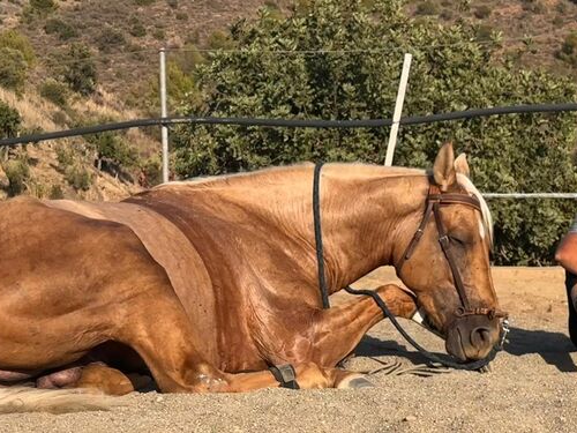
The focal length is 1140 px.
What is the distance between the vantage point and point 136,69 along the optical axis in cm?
4126

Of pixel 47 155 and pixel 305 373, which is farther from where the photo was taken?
pixel 47 155

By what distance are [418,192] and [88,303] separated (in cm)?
171

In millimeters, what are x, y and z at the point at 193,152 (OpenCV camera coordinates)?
(-1302, -869, 15605)

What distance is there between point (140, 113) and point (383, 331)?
27853mm

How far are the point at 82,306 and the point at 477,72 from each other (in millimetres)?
15200

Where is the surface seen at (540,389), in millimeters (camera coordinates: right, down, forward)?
(988, 679, 4431)

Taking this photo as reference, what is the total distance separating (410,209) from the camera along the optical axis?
5.22 m

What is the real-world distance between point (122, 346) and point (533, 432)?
169cm

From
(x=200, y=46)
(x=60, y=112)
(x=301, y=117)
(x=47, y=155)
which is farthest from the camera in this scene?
(x=200, y=46)

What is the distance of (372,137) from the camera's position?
629 inches

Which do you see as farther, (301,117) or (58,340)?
(301,117)

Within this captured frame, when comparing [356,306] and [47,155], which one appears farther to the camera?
[47,155]

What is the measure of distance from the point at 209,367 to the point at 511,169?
13231 mm

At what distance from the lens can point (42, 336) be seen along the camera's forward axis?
167 inches

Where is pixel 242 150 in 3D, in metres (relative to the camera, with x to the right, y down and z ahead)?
(-0.61, -0.89, 15.37)

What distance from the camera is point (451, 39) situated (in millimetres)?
19009

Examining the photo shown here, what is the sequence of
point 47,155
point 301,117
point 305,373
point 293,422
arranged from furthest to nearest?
point 47,155
point 301,117
point 305,373
point 293,422

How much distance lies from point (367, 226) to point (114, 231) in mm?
1361

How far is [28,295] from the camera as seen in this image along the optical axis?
4196 mm

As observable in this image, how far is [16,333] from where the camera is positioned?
13.8ft

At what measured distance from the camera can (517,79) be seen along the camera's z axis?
19367 millimetres

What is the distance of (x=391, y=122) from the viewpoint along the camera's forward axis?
822cm
